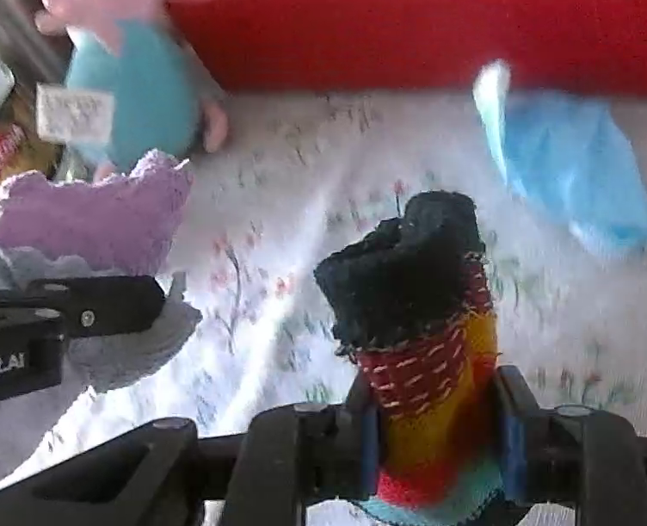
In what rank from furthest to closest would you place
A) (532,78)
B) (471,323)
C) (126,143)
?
(126,143), (532,78), (471,323)

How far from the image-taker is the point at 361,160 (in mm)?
292

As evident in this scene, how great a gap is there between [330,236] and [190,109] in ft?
0.335

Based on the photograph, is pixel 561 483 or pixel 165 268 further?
pixel 165 268

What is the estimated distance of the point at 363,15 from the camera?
0.262 meters

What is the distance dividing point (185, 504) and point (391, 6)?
225 millimetres

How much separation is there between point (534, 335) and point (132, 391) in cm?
17.8

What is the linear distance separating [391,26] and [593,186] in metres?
0.112

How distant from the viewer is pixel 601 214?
211 millimetres

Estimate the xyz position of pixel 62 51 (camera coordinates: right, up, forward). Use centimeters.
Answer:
(-17.3, 13.1, 37.3)

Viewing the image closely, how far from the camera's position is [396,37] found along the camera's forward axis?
26.8cm

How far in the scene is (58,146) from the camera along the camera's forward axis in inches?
14.21

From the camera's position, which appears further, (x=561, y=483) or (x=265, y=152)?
(x=265, y=152)

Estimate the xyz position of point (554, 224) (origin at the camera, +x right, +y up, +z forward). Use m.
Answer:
(0.090, 0.015, 0.239)

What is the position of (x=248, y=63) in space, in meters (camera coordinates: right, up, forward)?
(-0.041, 0.102, 0.321)

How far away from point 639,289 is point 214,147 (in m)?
0.217

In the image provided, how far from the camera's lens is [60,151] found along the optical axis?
0.365 metres

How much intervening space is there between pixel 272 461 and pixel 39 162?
12.65 inches

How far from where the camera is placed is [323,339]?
10.13 inches

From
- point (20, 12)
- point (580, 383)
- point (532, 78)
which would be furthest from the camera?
point (20, 12)

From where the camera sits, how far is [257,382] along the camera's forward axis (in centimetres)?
25.9

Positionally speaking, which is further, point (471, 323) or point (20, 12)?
point (20, 12)

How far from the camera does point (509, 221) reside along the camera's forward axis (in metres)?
0.248
